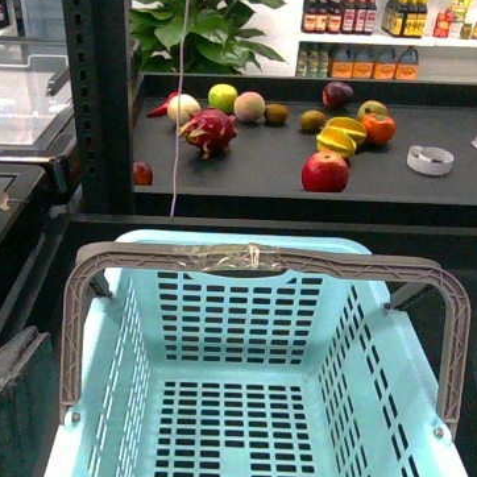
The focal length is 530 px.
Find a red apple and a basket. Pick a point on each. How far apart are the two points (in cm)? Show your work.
Red apple: at (326, 174), depth ≈ 107.8 cm
Basket: at (249, 398), depth ≈ 65.1 cm
Gap in the image plane ≈ 38.3 cm
Depth gap = 107.8 - 65.1 = 42.7 cm
Distance = √(gap in the image plane² + depth gap²) = √(38.3² + 42.7²) = 57.4 cm
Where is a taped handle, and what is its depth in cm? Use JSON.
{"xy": [96, 257], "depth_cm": 37.2}
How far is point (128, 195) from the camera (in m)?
0.900
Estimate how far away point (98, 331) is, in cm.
44.3
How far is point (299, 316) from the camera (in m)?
0.648
